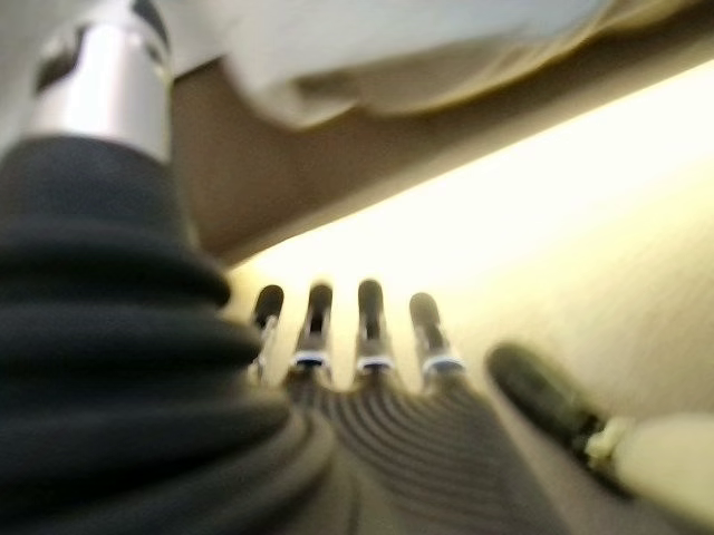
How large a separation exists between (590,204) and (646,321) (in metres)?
0.133

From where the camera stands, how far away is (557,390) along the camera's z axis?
13.56 inches

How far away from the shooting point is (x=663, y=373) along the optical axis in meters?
0.324

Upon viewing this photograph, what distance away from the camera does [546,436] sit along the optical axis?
0.358 m

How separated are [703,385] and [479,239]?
254 mm

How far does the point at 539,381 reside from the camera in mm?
351

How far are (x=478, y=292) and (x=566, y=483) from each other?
217 mm

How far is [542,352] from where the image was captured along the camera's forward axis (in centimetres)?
35.3

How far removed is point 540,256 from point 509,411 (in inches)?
6.91

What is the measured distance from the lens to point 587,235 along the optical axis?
36.0cm

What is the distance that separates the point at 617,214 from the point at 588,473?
277mm

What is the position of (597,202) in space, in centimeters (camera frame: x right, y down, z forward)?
(29.9, -7.7, 36.4)

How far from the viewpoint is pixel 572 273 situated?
0.358m

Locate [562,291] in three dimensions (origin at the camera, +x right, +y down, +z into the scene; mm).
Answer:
(255, 21, 357)

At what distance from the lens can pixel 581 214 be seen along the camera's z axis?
36.5 centimetres

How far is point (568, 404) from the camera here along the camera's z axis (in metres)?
0.339

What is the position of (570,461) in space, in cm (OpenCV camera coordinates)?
(25.9, 20.1, 34.9)

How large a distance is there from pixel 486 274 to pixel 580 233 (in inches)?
4.22
